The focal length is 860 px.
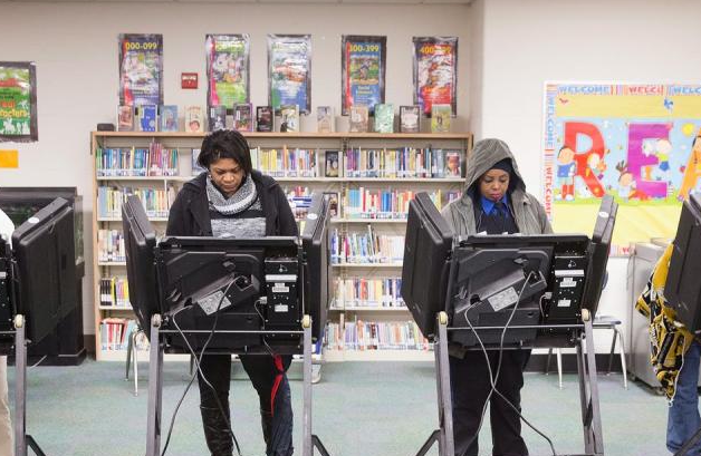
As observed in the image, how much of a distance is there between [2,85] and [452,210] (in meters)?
4.72

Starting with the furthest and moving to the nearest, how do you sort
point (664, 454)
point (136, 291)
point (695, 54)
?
1. point (695, 54)
2. point (664, 454)
3. point (136, 291)

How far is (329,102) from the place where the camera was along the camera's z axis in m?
7.03

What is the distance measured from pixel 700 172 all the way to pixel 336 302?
9.47 ft

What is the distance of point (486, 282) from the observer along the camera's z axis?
3.13m

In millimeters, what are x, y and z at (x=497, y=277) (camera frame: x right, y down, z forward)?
(535, 179, 3130)

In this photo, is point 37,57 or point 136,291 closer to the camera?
point 136,291

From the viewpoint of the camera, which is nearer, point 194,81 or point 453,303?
point 453,303

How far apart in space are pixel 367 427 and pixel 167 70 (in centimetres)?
351

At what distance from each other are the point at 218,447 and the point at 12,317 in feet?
3.37

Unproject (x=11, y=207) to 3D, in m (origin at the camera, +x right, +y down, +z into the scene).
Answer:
(-2.53, -0.15, 6.49)

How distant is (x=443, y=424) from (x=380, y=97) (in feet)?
13.8

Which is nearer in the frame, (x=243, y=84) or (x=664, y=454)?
(x=664, y=454)

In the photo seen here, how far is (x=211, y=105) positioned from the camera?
7009 mm

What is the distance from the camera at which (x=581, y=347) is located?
10.8 ft

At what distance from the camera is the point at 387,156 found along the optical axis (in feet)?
21.9

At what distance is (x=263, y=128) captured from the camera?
6.66 m

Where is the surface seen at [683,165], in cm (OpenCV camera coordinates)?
(245, -46, 633)

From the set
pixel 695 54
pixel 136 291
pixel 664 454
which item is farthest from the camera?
pixel 695 54

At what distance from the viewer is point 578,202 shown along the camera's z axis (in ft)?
21.0

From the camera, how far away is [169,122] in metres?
6.63

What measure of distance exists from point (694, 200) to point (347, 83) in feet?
13.3

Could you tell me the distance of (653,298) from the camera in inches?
155
